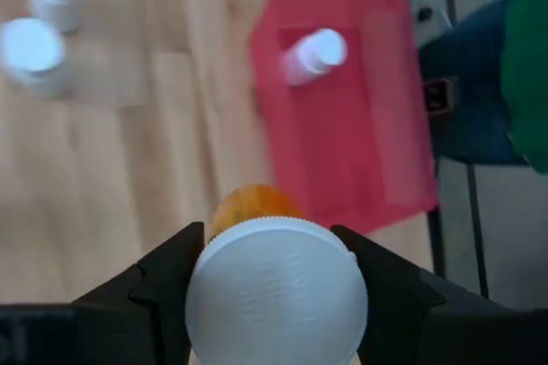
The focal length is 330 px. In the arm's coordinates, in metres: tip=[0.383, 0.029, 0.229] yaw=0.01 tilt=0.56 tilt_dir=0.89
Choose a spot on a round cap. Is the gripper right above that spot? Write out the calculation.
Round cap: pixel (277, 292)
Going straight down, the gripper lands at: (166, 221)
Offset right in the image: about -0.013 m, after correcting for the viewing angle (in raw pixels, the point is right of the landing spot)
Offset up in the image: about -0.009 m
Image right, in the arm's axes = (cos(yaw), sin(yaw)) = (cos(0.01), sin(0.01)) = (1.000, 0.010)
Image up, in the arm's axes = (-sin(yaw), cos(yaw)) = (-0.010, 1.000)
Move = offset right * image right + offset up * image up = -0.013 * (1.000, 0.010) + (-0.009) * (-0.010, 1.000) = (-0.013, -0.009) m
Goal = tip + move = (0.383, 0.029) + (-0.013, -0.009) = (0.370, 0.020) m
Length of the move = sqrt((-0.013)^2 + (-0.009)^2) = 0.016 m
Lined up (within 0.02 m)? 0.016 < 0.02, so yes
